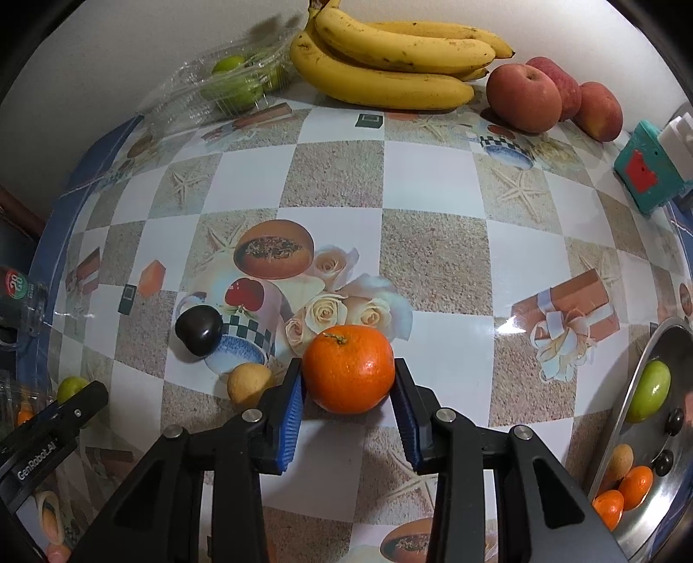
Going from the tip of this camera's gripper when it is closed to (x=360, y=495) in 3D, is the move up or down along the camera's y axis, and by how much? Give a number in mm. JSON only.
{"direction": "down", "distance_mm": 68}

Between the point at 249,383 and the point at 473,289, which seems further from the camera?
the point at 473,289

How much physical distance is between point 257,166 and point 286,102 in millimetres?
99

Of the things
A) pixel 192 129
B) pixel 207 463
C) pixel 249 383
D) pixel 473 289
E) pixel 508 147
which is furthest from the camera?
pixel 192 129

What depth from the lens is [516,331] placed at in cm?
12.7

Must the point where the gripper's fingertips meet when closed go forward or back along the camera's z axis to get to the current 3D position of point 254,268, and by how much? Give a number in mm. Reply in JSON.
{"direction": "forward", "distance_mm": 26}

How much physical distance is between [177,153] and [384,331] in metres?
0.260

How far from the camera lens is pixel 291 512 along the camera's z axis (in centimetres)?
11.2

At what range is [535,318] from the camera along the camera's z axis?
0.127m

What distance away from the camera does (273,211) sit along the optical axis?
0.164 metres

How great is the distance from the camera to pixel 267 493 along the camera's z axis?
0.117 m

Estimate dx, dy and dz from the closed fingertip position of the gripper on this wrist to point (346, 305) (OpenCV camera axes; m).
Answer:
(0.000, -0.032, 0.013)

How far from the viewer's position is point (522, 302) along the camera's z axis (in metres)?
0.131

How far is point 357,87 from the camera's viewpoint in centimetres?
16.8

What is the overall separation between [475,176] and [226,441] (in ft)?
0.657

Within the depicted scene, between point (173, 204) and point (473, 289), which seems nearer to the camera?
point (473, 289)

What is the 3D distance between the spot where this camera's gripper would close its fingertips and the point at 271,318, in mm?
52

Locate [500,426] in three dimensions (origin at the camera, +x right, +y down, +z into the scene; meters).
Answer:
(0.084, 0.070, 0.114)

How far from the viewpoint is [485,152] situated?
0.527 feet

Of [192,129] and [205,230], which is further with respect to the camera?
[192,129]

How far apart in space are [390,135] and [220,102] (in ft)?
0.585

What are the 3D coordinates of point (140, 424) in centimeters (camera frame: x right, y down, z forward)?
(-14.8, 9.2, 13.4)

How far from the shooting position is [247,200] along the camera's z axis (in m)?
0.170

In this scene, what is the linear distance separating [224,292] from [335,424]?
0.335 feet

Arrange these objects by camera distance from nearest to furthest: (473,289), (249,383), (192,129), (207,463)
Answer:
(207,463), (249,383), (473,289), (192,129)

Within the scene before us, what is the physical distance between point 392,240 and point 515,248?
8.0cm

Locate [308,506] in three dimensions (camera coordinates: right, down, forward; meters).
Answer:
(-0.020, 0.115, 0.113)
